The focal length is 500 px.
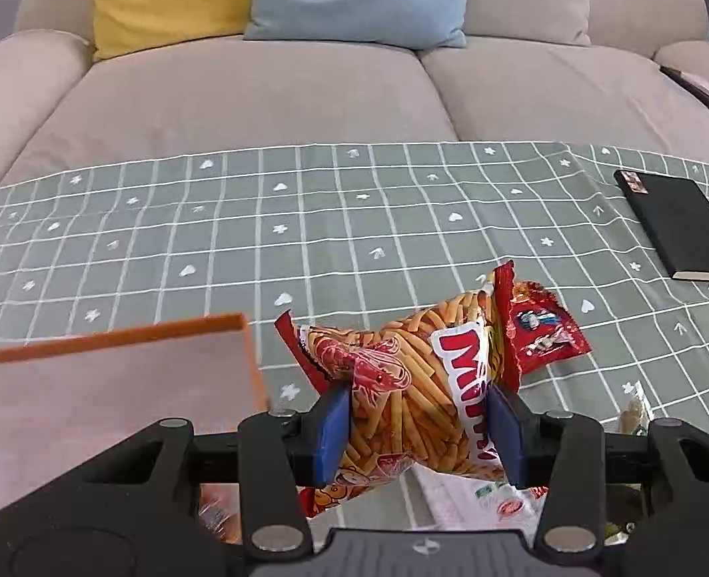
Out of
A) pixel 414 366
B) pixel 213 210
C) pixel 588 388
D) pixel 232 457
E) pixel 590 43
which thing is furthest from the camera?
pixel 590 43

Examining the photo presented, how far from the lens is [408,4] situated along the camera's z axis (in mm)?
855

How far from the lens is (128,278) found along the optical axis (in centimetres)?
46.7

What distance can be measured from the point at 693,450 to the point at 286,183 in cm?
54.6

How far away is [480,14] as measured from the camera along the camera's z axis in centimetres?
93.8

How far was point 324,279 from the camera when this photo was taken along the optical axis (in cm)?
46.9

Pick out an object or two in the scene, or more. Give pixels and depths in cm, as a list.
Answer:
- bench [156, 243]: 50.2 cm
- shrimp-stick bag [410, 385]: 14.2 cm

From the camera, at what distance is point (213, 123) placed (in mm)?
670

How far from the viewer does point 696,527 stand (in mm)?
51

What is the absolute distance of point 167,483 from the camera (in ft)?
0.244

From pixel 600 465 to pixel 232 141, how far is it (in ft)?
2.122

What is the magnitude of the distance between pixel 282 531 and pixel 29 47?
1190 mm

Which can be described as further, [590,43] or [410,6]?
[590,43]

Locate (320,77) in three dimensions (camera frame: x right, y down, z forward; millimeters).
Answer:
(-63, -346, 774)

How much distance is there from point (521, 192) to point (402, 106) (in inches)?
9.98

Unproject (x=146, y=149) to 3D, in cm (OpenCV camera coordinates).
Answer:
(-29.2, -18.6, 62.7)

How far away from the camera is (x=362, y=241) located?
20.08 inches

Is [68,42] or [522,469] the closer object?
[522,469]
